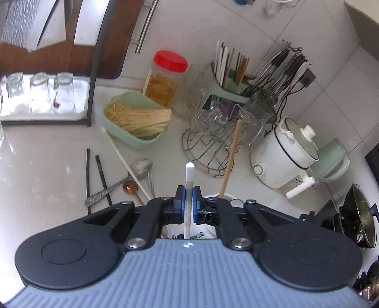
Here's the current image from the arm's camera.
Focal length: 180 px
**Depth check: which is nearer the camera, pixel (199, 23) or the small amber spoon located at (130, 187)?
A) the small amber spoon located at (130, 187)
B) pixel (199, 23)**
A) the small amber spoon located at (130, 187)

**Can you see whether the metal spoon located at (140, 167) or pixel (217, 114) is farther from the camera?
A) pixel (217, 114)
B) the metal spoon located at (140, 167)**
A) pixel (217, 114)

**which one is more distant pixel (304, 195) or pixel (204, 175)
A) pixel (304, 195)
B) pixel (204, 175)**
A) pixel (304, 195)

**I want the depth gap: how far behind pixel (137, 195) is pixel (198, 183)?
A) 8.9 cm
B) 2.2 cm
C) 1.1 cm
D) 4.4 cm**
A) 8.9 cm

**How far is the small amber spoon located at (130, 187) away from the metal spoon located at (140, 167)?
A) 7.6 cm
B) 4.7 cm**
B) 4.7 cm

